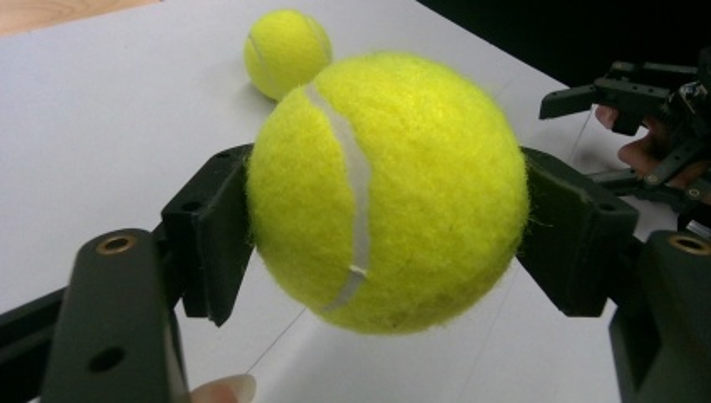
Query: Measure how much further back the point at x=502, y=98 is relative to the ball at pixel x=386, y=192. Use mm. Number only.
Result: 318
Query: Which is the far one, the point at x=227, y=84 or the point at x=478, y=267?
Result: point at x=227, y=84
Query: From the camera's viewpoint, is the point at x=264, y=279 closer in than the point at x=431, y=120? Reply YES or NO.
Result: NO
